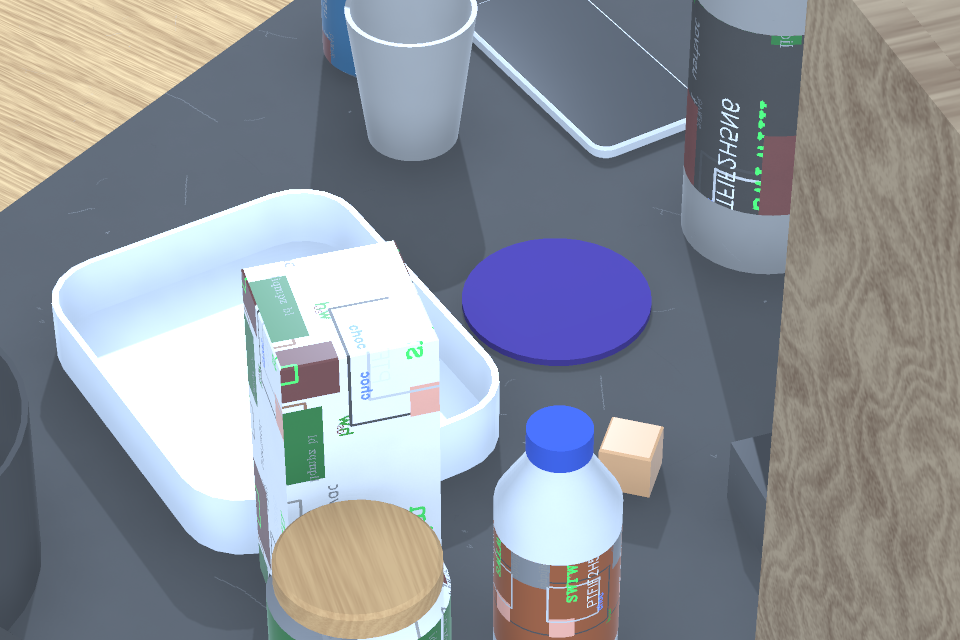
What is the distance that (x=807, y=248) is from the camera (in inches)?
40.08

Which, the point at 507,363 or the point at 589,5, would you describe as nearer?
the point at 507,363

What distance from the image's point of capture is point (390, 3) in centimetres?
174.8

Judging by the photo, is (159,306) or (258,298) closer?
(258,298)

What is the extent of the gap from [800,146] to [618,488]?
1.391ft

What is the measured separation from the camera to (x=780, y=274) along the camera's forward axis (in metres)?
1.68

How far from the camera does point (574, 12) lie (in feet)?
6.06

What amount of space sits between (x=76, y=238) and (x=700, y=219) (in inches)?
13.26

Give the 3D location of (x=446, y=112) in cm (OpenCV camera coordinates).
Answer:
(-1.8, -11.4, 173.3)

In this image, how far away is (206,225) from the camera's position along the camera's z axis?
1654 millimetres

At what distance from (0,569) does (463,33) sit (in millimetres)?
425

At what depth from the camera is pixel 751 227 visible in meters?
1.66

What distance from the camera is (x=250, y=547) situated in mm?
1512

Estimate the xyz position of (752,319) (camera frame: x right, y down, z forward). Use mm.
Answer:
(143, 0, 1648)

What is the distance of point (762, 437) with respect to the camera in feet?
5.00

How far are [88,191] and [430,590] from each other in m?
0.47

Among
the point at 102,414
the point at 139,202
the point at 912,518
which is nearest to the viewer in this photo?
the point at 912,518
